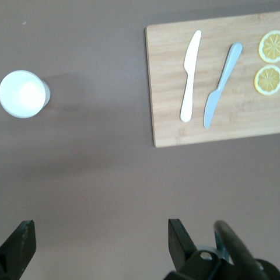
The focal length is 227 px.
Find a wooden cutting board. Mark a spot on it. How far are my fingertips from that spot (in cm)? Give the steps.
Where the fingertips would meet: pixel (101, 223), depth ≈ 16.4 cm
Wooden cutting board: pixel (237, 125), depth ≈ 47.4 cm
Forward = object depth - fingertip depth = 47.4 - 16.4 = 31.0 cm
Right of the fingertips ≈ 26.6 cm
Down from the fingertips ≈ -9.2 cm
Straight-line distance = sqrt(forward^2 + right^2 + down^2) = sqrt(31.0^2 + 26.6^2 + (-9.2)^2) = 41.9 cm
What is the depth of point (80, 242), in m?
0.530
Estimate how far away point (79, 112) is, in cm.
46.4
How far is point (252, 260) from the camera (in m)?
0.097
